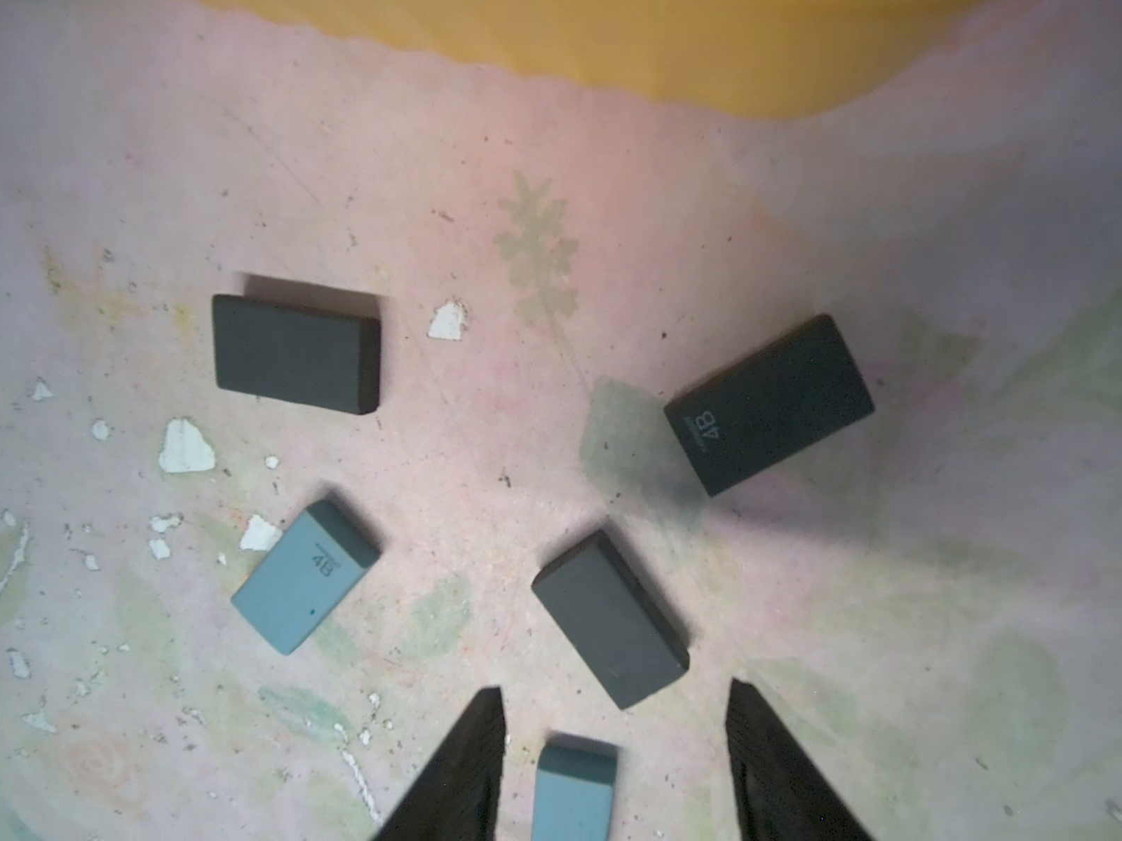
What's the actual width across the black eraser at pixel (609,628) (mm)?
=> 26 mm
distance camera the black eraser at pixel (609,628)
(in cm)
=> 13 cm
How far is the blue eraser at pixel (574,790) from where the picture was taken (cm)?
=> 15 cm
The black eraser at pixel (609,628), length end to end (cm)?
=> 5 cm
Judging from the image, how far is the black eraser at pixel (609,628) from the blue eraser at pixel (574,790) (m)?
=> 0.05 m
